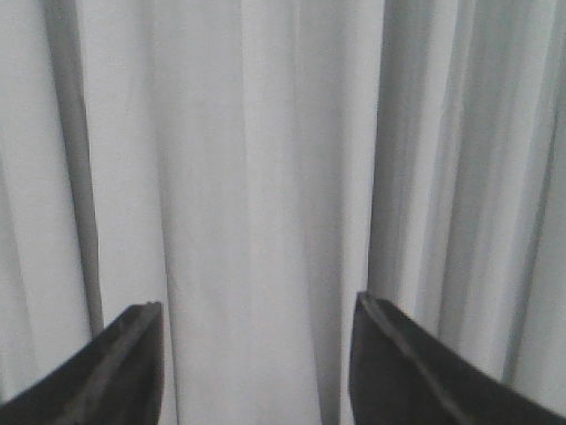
Which of the two, pixel [124, 340] or pixel [67, 86], is further from the camera?
A) pixel [67, 86] B) pixel [124, 340]

A) pixel [67, 86]

What distance is there between pixel [160, 210] and pixel [124, 340]?
A) 5 inches B) 22 inches C) 46 inches D) 10 inches

B) 22 inches

Give me the direct distance from pixel [67, 86] to pixel [65, 192].
A) 5 inches B) 9 inches

A) 5 inches

Determine whether pixel [184, 252] is located at a distance greater than 40 inches from the camera.
A) Yes B) No

B) No

Estimate depth: pixel [160, 210].
A) 14 inches B) 44 inches C) 77 inches D) 25 inches

D) 25 inches

